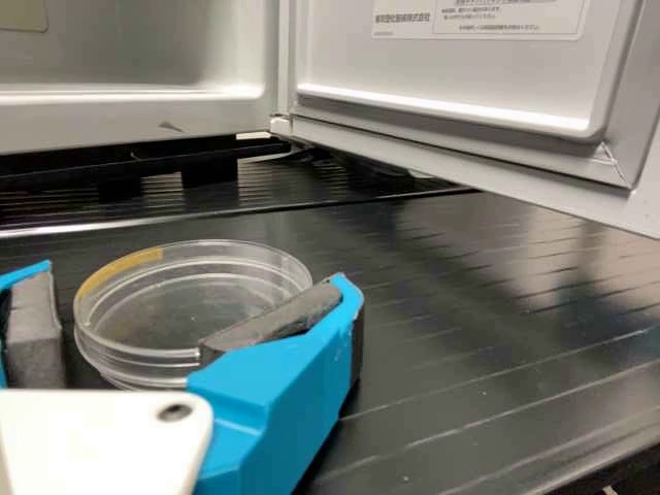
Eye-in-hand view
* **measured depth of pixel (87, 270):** 9.7 inches.
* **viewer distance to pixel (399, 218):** 13.7 inches.
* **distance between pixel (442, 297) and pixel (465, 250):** 2.8 inches.
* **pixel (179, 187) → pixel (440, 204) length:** 8.7 inches.
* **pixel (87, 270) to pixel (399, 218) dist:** 8.3 inches.
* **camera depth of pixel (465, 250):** 11.7 inches.
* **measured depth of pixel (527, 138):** 9.9 inches.
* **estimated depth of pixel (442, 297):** 9.3 inches.
